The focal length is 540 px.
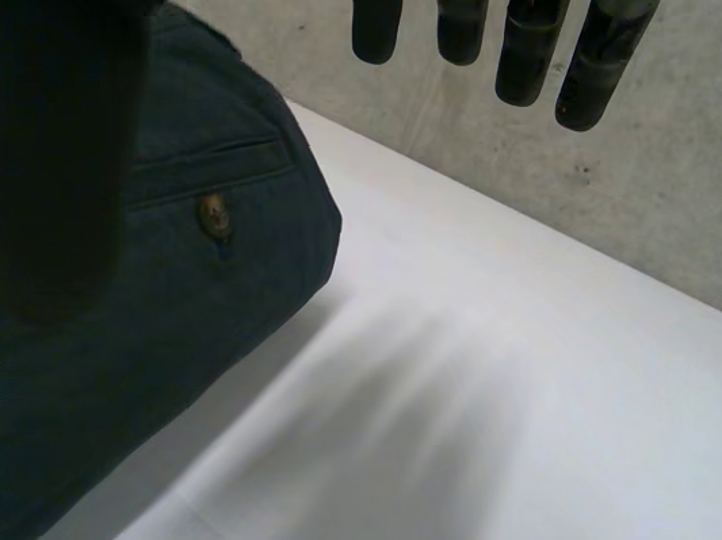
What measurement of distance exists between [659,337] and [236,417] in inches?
14.98

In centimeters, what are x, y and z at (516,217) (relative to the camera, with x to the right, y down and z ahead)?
(18.1, -6.2, 61.9)

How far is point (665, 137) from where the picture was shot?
1.804 feet

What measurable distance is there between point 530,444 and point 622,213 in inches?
15.96

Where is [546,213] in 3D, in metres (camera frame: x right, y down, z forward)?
(0.220, -0.068, 0.631)

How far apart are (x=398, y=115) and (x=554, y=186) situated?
0.216m

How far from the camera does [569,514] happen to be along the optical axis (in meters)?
0.246

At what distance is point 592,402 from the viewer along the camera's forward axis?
0.330 metres

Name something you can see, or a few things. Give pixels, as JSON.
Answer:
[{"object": "back pocket", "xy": [218, 164]}]

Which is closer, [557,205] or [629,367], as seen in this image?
[629,367]

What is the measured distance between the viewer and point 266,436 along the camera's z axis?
224mm

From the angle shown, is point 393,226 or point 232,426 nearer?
point 232,426

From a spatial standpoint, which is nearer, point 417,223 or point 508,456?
point 508,456

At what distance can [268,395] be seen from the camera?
24.6 centimetres

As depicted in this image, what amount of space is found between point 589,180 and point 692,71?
0.470 ft

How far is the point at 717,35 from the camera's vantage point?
505 millimetres

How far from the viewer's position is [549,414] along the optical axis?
0.997 feet

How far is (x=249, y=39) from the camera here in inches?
30.35
